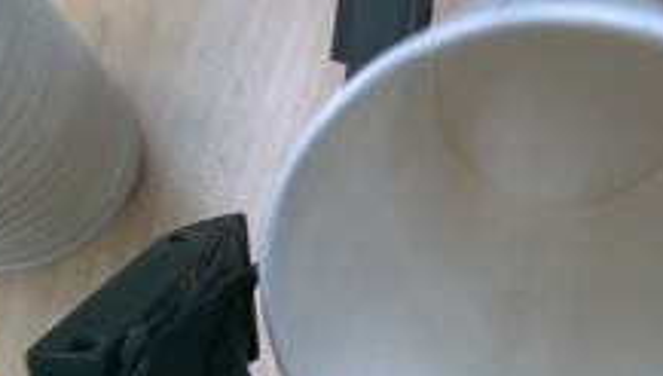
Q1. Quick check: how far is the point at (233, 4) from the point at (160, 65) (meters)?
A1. 0.032 meters

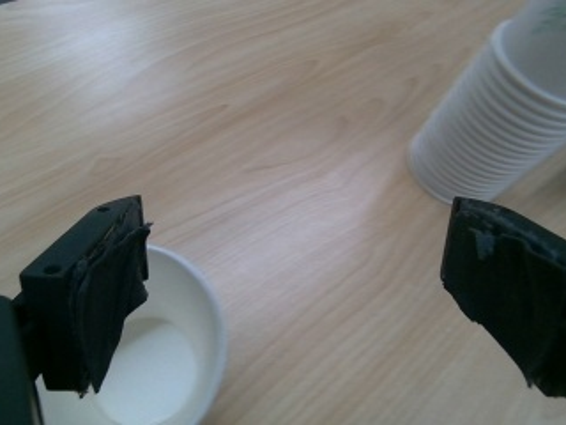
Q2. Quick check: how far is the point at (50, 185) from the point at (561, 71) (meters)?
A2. 0.290 meters

